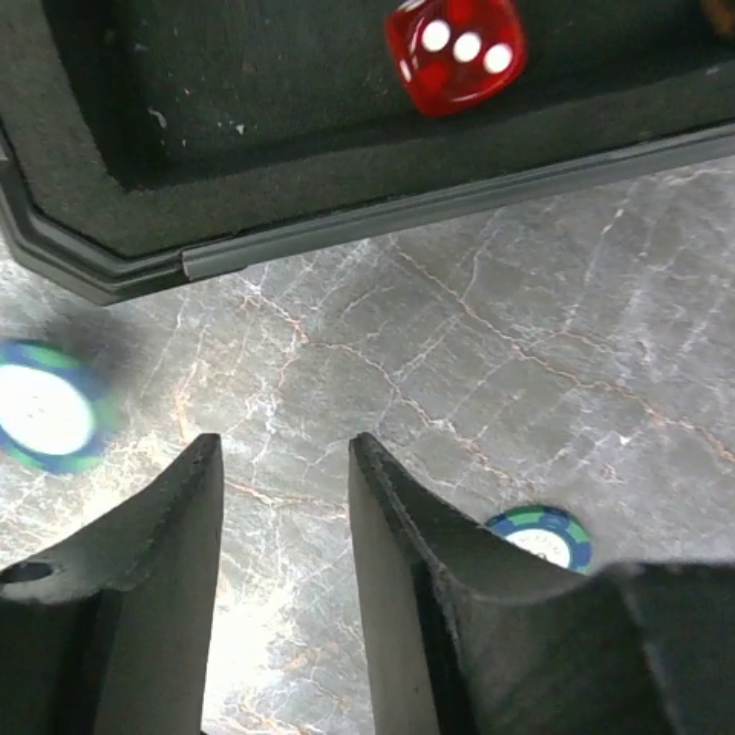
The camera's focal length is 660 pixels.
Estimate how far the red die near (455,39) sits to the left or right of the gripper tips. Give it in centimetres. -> 2.7 cm right.
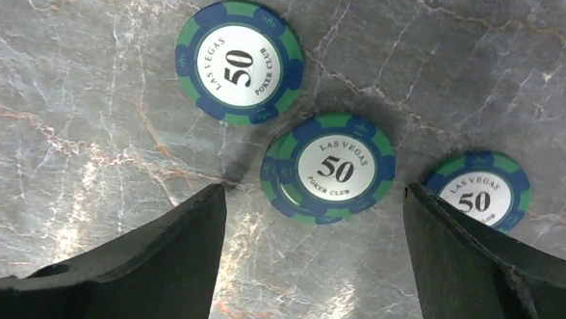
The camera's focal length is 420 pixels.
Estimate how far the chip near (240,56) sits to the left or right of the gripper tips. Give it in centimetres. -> 2.3 cm left.
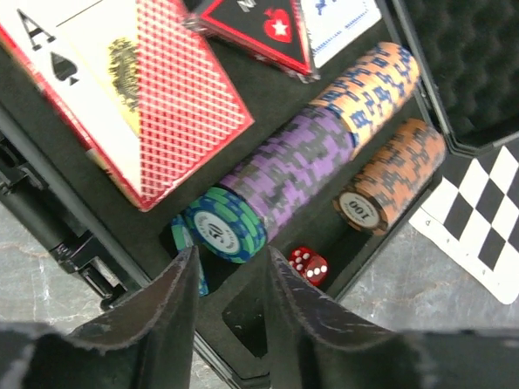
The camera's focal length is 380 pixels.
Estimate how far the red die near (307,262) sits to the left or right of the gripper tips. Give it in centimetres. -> 4.3 cm right.
